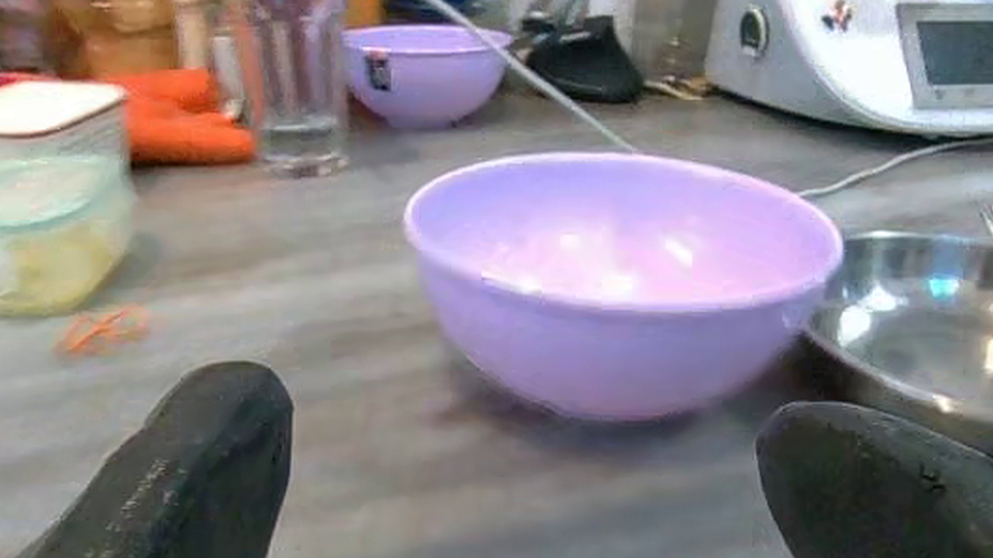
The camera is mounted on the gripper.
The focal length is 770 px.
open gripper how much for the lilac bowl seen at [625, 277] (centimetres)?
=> I'd say 11.7 cm.
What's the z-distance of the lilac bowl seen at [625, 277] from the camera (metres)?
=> It's roughly 0.307 m from the lens.
